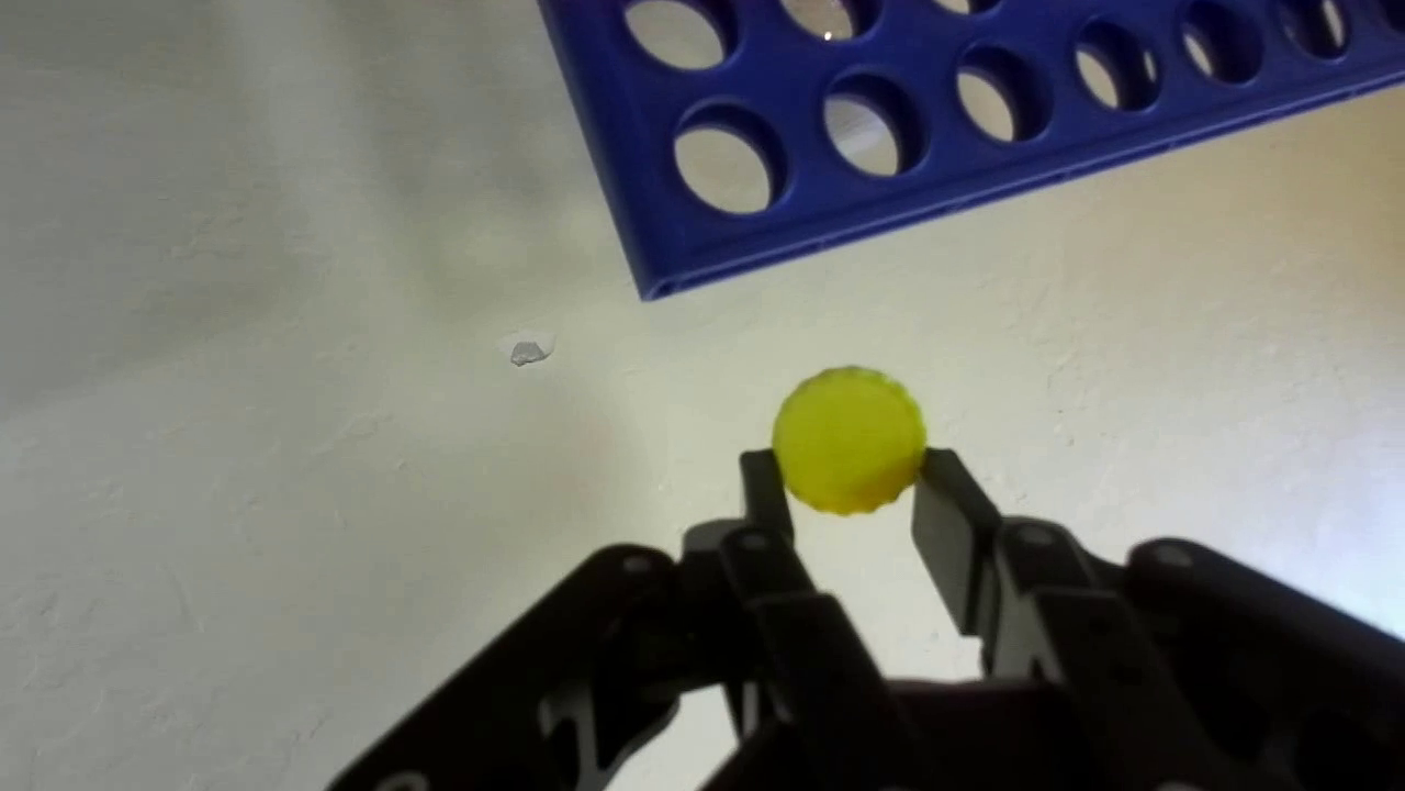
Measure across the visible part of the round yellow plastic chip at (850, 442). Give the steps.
Actual size ≈ 3.0 cm
Edges: (825, 370), (873, 508)
Size in the image = √((873 − 825)² + (508 − 370)²) = 146 px
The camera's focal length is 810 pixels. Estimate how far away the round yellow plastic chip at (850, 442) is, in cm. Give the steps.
Depth = focal length × actual size / size in the image = 810 × 3.0 / 146 = 16.6 cm
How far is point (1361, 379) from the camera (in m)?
0.477
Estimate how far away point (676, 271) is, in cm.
15.4
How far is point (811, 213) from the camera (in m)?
0.164
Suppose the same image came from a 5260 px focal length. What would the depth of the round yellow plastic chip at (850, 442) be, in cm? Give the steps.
Depth = focal length × actual size / size in the image = 5260 × 3.0 / 146 = 108.1 cm
